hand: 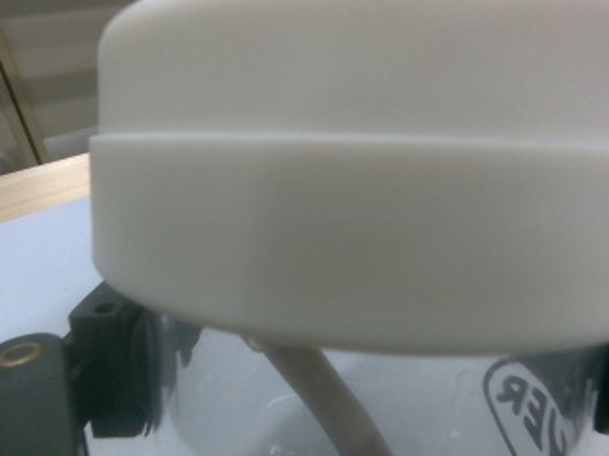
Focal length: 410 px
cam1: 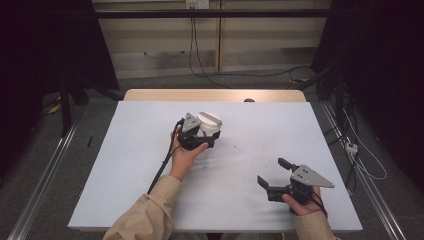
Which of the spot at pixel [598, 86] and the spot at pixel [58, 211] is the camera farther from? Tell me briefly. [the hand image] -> My answer is the spot at pixel [58, 211].
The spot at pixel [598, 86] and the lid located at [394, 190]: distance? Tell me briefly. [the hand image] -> approx 0.030 m
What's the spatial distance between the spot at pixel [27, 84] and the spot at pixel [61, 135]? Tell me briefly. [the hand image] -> approx 0.171 m
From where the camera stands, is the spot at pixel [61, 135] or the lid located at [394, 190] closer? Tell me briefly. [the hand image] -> Should be the lid located at [394, 190].
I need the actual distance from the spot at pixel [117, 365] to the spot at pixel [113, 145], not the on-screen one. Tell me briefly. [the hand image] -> The distance is about 0.039 m.
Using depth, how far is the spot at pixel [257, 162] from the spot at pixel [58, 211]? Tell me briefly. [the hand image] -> Somewhere around 0.240 m.
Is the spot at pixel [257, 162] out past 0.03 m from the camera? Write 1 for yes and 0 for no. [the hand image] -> 1
